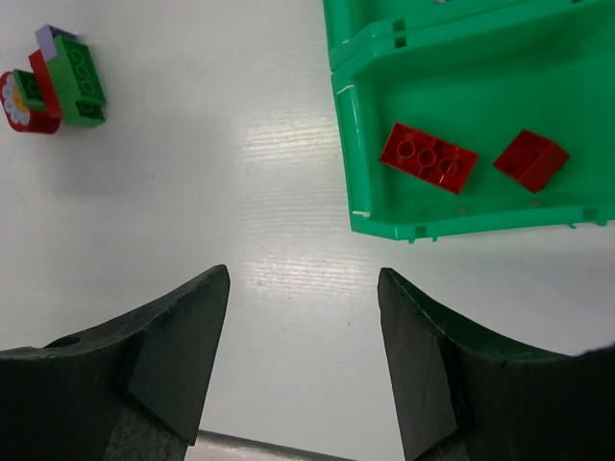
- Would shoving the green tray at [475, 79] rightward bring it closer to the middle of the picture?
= no
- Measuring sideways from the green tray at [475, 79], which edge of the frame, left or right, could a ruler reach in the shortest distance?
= right
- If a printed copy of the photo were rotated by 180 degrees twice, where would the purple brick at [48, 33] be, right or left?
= left
